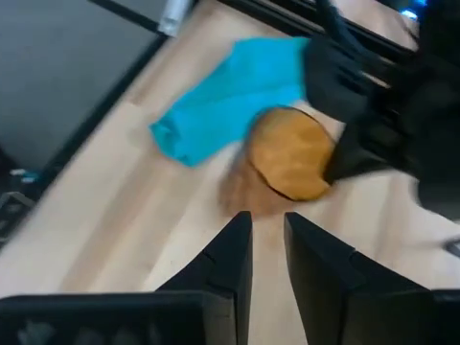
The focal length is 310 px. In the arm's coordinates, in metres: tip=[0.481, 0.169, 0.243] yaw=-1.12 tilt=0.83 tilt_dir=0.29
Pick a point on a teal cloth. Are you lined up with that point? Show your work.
Teal cloth: at (254, 82)
Where the gripper would land if lowered vertically: (216, 292)
Offset right in the picture: about 0.038 m
Offset up in the picture: about 0.271 m
Picture right, in the arm's axes = (cos(yaw), sin(yaw)) = (cos(-1.12), sin(-1.12)) = (0.436, -0.900)
Picture up, in the arm's axes = (-sin(yaw), cos(yaw)) = (0.900, 0.436)
Move = offset right * picture right + offset up * picture up = 0.038 * (0.436, -0.900) + 0.271 * (0.900, 0.436) = (0.260, 0.084) m
New position = tip + move = (0.481, 0.169) + (0.260, 0.084) = (0.741, 0.253) m
Distance to move = sqrt(0.260^2 + 0.084^2) = 0.273 m
Lined up (within 0.02 m)? 0.273 >= 0.02, so no
